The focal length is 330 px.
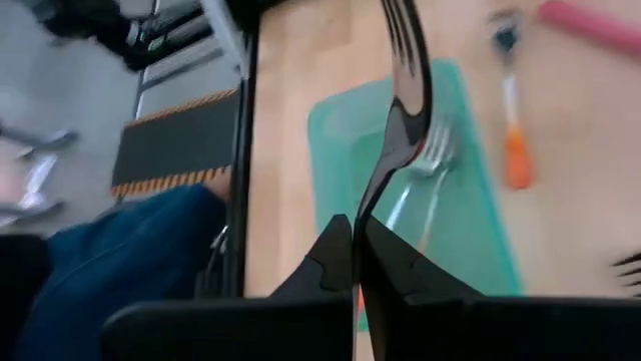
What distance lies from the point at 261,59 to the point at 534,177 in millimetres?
356

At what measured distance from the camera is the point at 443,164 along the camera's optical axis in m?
0.283

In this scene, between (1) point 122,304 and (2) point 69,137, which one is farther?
(2) point 69,137

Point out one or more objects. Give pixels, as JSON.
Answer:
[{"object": "tines", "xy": [403, 45]}, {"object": "orange-handled fork", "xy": [402, 69]}]

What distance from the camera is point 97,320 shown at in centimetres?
43.5

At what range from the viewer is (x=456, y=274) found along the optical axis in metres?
0.257

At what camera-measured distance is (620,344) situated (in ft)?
0.121

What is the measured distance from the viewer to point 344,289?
6.1 cm

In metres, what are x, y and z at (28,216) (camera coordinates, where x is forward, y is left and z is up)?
(2.245, 2.027, -0.256)

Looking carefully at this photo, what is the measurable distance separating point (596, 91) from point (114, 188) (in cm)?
210.8

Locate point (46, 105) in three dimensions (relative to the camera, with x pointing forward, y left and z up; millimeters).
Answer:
(2611, 2212, 596)

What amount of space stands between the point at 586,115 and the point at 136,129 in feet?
6.899

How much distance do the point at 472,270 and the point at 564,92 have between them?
0.159m

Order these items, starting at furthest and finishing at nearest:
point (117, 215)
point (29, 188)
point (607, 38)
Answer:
point (29, 188), point (117, 215), point (607, 38)

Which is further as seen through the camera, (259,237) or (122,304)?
(122,304)

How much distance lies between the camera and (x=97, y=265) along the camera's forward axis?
1.501 feet

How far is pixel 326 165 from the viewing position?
34.6 cm

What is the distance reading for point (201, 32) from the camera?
52.3 centimetres
